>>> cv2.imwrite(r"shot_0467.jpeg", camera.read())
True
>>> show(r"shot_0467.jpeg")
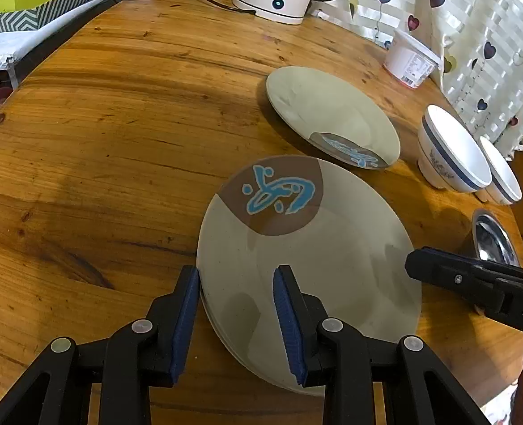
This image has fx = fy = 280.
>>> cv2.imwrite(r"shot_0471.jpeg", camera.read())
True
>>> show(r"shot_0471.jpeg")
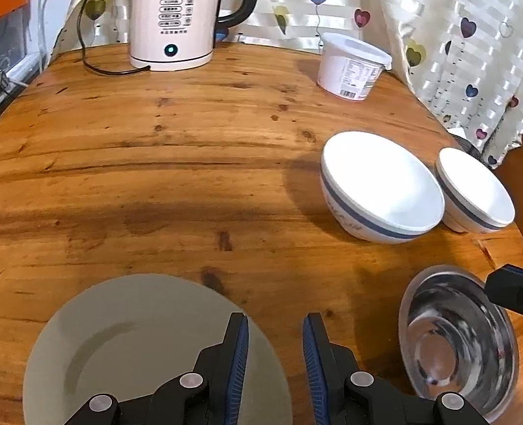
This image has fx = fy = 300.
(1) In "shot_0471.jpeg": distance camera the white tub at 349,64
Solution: 39.7 centimetres
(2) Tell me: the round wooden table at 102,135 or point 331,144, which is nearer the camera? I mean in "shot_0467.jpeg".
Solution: the round wooden table at 102,135
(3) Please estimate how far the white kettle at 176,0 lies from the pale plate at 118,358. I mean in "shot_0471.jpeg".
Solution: 43.7 centimetres
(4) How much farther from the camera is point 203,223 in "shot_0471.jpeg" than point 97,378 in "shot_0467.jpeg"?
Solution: 18.0 centimetres
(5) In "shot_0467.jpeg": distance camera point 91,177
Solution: 15.2 centimetres
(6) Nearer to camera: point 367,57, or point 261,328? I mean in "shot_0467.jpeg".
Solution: point 261,328
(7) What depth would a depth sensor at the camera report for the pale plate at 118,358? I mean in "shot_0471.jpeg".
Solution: 13.8 centimetres
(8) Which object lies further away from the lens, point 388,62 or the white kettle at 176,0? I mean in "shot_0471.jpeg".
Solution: point 388,62
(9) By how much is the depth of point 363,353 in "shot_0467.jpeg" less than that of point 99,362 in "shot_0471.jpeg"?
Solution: 6.8 centimetres
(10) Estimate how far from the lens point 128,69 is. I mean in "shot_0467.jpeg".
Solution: 21.8 centimetres
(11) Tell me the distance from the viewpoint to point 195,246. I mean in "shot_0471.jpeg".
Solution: 22.4 centimetres
